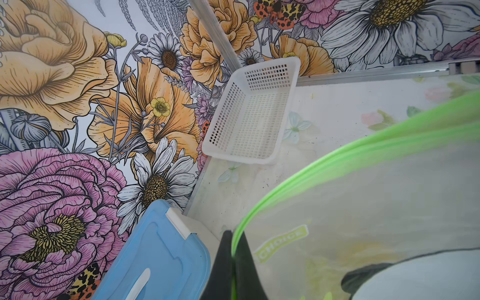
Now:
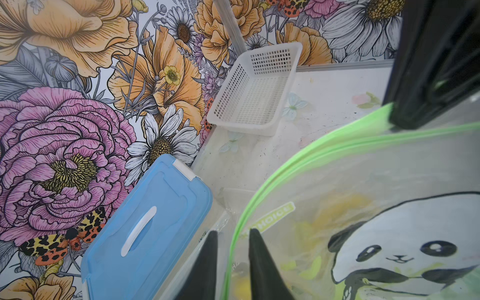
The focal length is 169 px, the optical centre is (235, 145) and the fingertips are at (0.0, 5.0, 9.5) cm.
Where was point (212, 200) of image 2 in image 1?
[210, 265]
